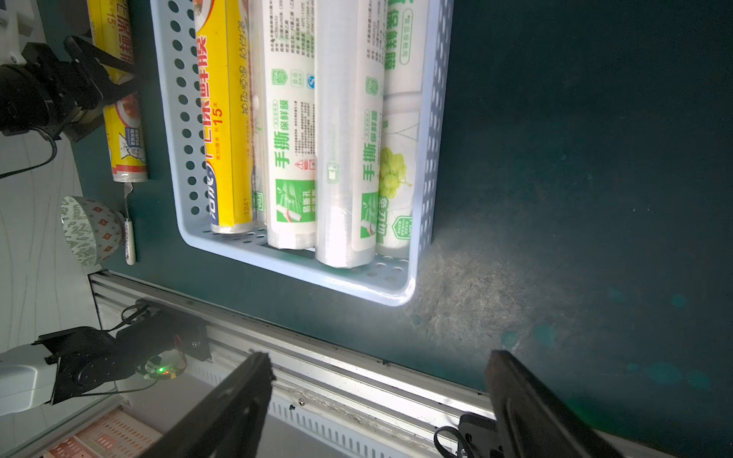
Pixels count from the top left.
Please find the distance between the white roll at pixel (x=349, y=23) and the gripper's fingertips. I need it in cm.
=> 17.6cm
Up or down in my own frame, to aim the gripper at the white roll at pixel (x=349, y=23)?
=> up
